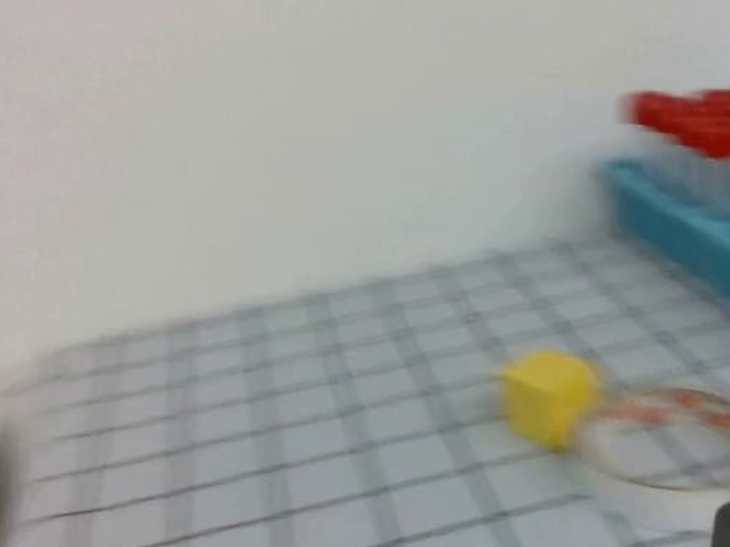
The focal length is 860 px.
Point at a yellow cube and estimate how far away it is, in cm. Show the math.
Position in the image: (551, 386)
Edge pixels: (528, 436), (564, 353)
Apparent size = √((564 − 528)² + (436 − 353)²) = 90 px
Actual size ≈ 4.6 cm
Depth = focal length × actual size / apparent size = 860 × 4.6 / 90 = 44.0 cm
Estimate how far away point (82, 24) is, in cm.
53.2
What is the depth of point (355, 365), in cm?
53.3
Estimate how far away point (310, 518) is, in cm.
40.3
